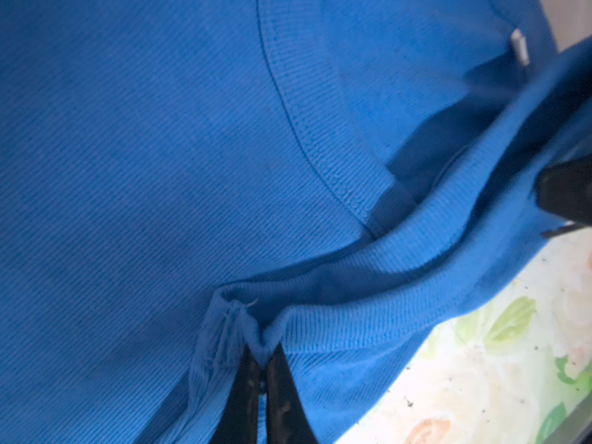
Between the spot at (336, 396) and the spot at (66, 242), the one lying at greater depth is the spot at (336, 396).
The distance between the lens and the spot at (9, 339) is 0.07m.
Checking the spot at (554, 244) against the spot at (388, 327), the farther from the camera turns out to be the spot at (554, 244).
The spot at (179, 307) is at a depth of 0.09m.
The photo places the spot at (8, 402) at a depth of 0.07m.
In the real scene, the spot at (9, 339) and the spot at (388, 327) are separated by 0.13m, point to point.
